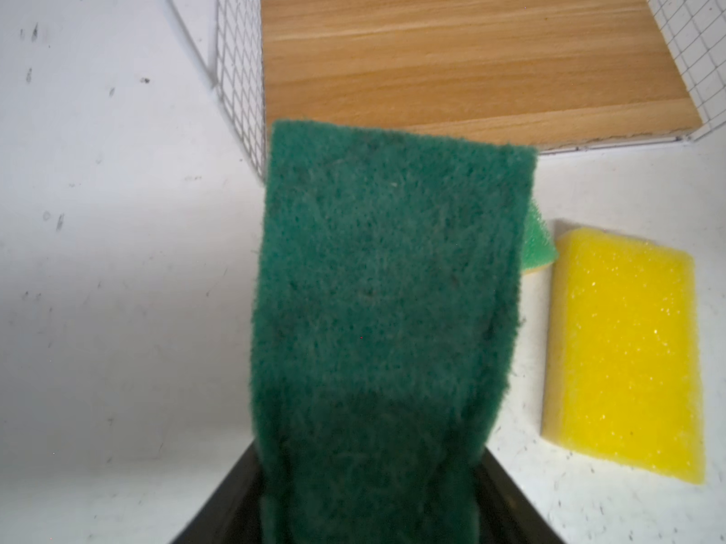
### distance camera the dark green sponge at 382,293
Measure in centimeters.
7.7 cm.

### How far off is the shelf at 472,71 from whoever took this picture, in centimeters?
20.9 cm.

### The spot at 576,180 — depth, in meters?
0.208 m.

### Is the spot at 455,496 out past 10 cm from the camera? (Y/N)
N.

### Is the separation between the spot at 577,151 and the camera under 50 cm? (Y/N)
Y.

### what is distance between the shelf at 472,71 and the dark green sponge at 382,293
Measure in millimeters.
202 mm.

